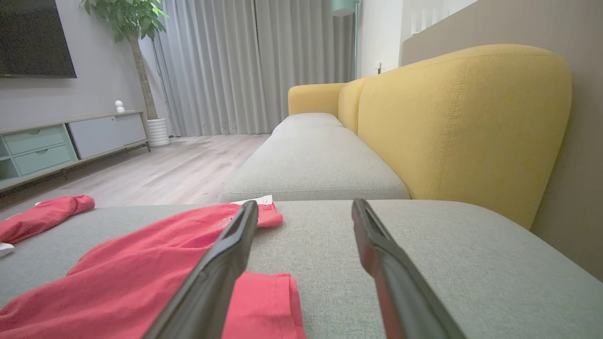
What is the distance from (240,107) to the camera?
3.711 m

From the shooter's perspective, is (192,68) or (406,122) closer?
(406,122)

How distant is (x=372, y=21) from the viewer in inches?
92.46

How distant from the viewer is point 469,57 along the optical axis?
0.512 meters

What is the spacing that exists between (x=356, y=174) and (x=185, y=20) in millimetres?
4001

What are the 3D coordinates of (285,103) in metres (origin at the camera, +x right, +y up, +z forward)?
(-0.266, 1.345, 3.657)

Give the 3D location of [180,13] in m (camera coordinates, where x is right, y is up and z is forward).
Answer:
(-1.766, 2.540, 3.261)

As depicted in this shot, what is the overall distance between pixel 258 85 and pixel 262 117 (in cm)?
48.7

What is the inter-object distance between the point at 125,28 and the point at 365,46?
9.416 feet

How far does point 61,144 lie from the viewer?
182.4 centimetres

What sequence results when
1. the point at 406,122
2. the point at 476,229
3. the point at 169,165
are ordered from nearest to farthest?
the point at 476,229 < the point at 406,122 < the point at 169,165

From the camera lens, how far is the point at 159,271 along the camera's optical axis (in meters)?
0.253

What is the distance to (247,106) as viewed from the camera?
145.53 inches

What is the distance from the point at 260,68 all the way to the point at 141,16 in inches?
61.04

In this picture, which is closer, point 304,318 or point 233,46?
point 304,318

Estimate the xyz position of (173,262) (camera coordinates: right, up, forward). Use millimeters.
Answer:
(-145, -84, 259)

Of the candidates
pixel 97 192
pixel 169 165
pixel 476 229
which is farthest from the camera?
pixel 169 165

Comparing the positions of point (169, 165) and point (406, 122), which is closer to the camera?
point (406, 122)

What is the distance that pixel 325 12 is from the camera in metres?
3.205

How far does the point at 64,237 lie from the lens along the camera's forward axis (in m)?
0.381

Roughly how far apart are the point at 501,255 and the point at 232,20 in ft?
13.400

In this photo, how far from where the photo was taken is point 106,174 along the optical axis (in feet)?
6.818

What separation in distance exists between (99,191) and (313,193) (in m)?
1.852
